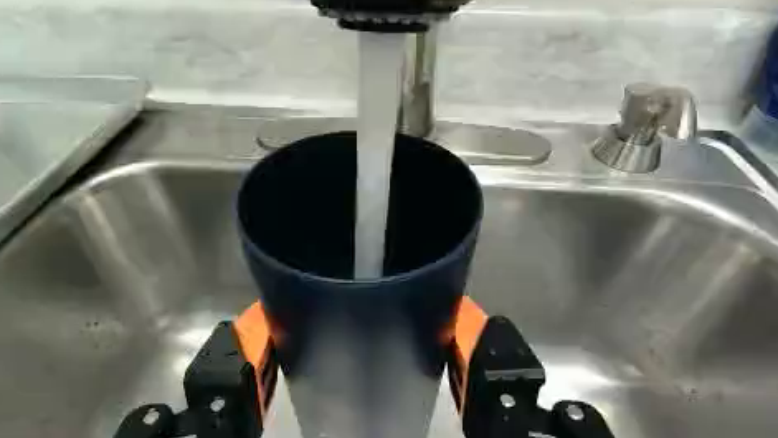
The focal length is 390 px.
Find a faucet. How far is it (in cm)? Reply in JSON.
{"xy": [628, 146], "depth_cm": 32.8}
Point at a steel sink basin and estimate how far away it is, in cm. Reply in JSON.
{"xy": [676, 303], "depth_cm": 32.2}
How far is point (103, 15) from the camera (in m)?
0.394
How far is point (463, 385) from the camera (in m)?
0.143
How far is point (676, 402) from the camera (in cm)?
33.8
